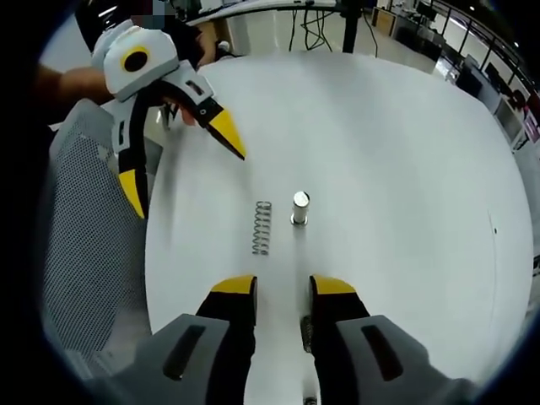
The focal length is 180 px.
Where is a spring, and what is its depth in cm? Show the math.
Position in the image: (263, 207)
Edge pixels: (260, 254), (263, 201)
Span in the image = sqrt((263 - 260)^2 + (254 - 201)^2) = 53 px
Physical span: about 5.4 cm
Distance from the camera = focal length * physical span / span in the image = 180 * 5.4 / 53 = 18.3 cm
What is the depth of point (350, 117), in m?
0.22
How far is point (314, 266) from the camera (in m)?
0.16
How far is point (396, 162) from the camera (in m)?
0.19
